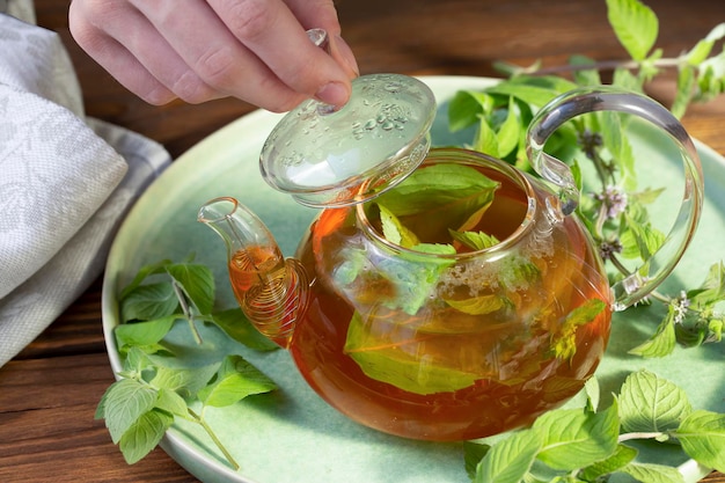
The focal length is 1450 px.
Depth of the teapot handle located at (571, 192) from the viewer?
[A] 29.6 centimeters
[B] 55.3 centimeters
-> B
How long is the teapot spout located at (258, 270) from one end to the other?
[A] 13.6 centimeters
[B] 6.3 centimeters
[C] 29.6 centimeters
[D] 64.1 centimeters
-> B
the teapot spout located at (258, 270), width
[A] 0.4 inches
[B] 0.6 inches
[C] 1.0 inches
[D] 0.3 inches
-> C
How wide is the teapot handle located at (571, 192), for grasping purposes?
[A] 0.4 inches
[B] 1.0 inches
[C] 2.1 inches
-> C
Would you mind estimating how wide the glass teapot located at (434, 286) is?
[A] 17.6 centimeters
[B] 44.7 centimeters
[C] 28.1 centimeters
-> A
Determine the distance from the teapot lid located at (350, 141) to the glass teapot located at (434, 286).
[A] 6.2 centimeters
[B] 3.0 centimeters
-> A
